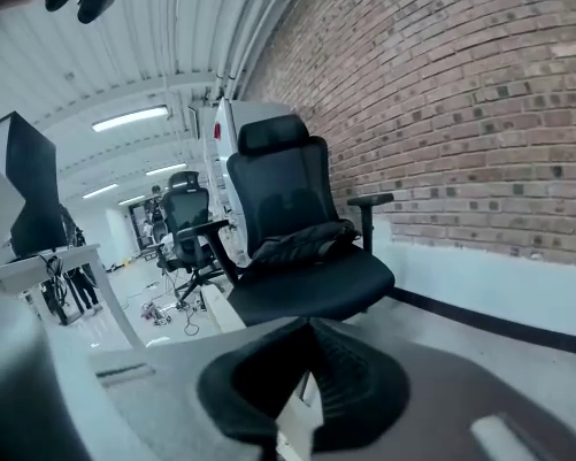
depth excess of point x=421, y=290 over point x=457, y=184 ... 22.3 cm
point x=194, y=171 camera range ... 144.4 cm
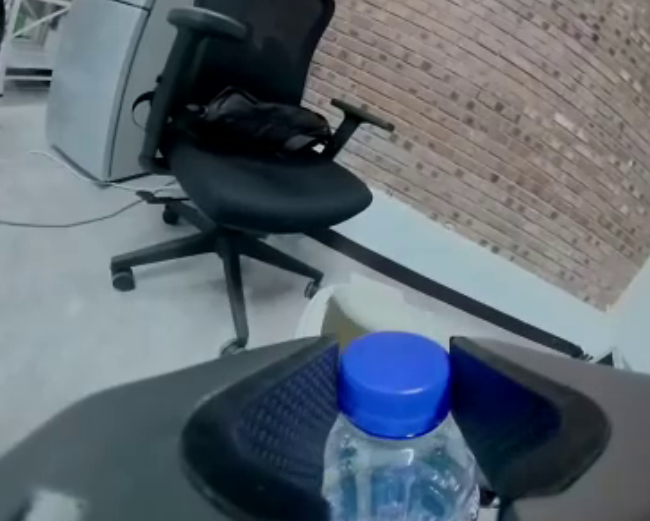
depth excess of point x=496, y=77 over point x=493, y=389 ... 76.3 cm
point x=196, y=299 camera range ... 80.7 cm
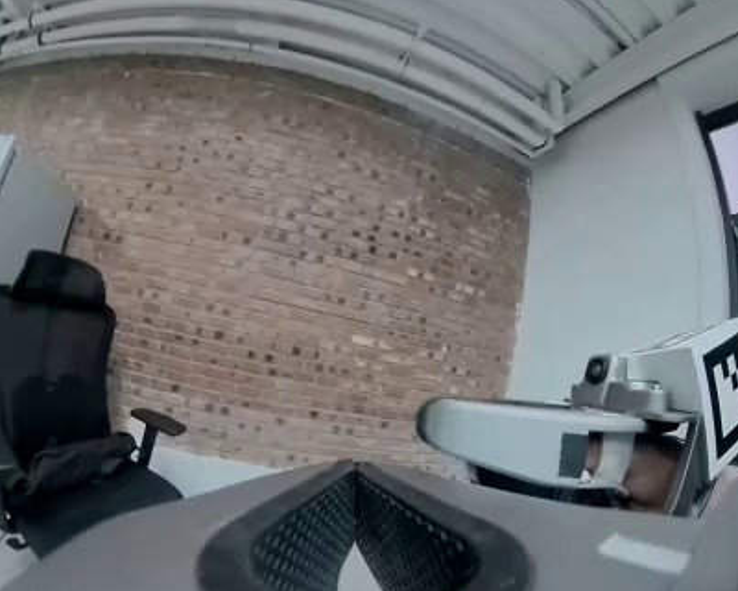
point x=539, y=364 camera range ... 146.3 cm
